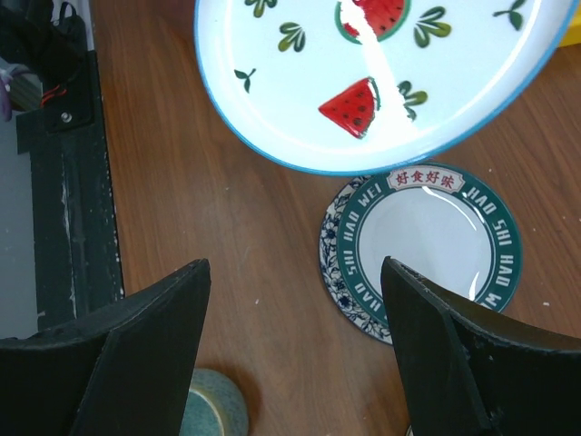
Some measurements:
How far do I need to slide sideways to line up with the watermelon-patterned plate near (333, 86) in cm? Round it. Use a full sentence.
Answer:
With respect to the gripper tips, the lateral displacement of the watermelon-patterned plate near (333, 86) is 2 centimeters to the right.
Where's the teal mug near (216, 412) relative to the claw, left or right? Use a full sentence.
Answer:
Horizontally, the teal mug near (216, 412) is offset from the gripper to the left.
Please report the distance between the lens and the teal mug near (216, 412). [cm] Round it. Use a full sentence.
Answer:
The teal mug near (216, 412) lies at roughly 32 centimeters from the camera.
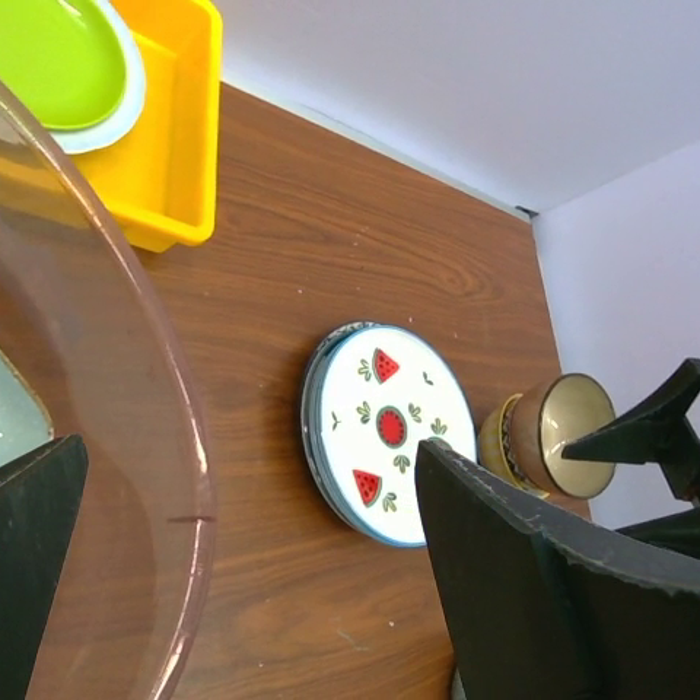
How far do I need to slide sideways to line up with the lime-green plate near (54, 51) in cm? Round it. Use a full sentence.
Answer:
With respect to the gripper tips, the lateral displacement of the lime-green plate near (54, 51) is 16 centimeters to the left.
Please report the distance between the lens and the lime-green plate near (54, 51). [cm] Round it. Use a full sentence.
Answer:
The lime-green plate near (54, 51) lies at roughly 43 centimeters from the camera.
